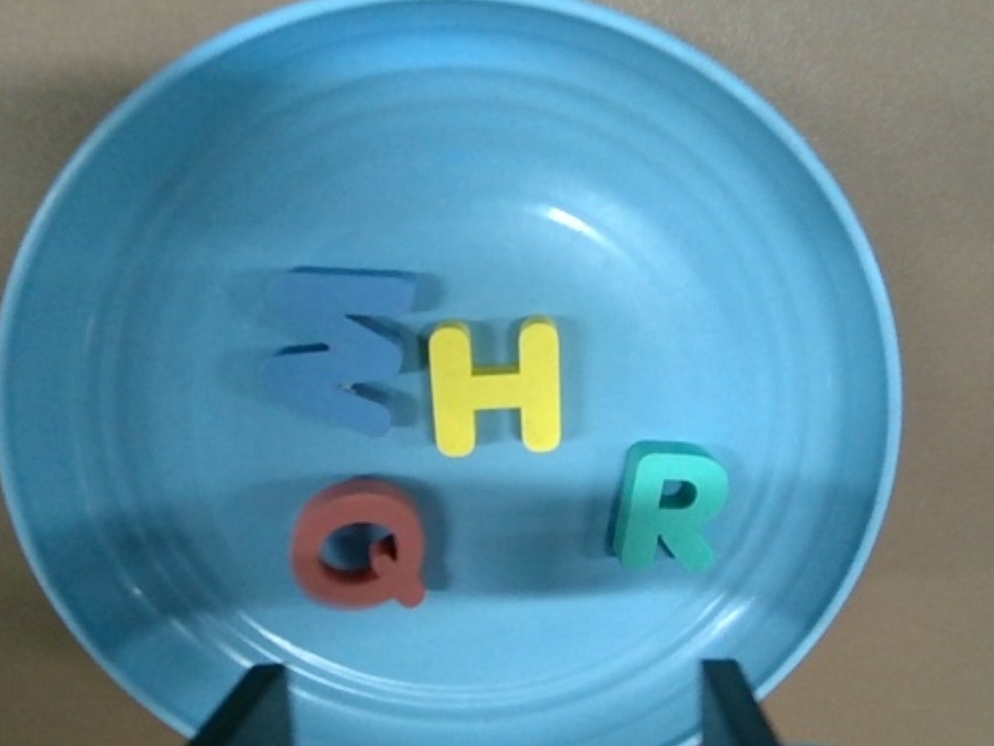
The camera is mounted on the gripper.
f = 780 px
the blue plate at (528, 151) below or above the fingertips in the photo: above
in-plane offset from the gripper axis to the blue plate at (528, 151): 7 millimeters to the right, 111 millimeters up
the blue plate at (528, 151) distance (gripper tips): 112 millimeters
